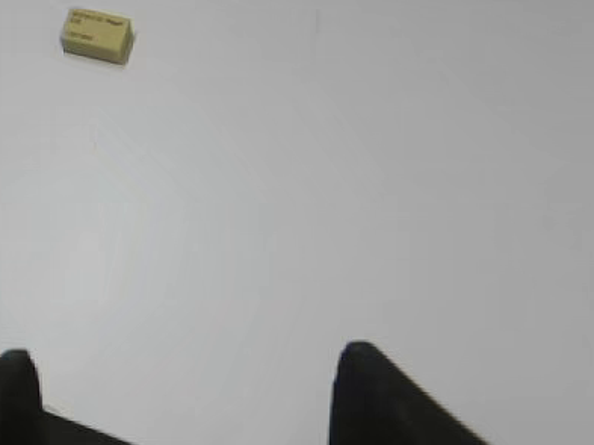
Prompt: Along the direction of approach, how far does the eraser near (92, 34) lie ahead of the tips?
1) 0.14 m
2) 0.28 m
Response: 2)

Prompt: wrist cam says up or down from the tool axis for the eraser near (92, 34)?
1) down
2) up
Response: 2)

Prompt: The eraser near (92, 34), relative to the gripper: left side or right side?
1) right
2) left
Response: 2)

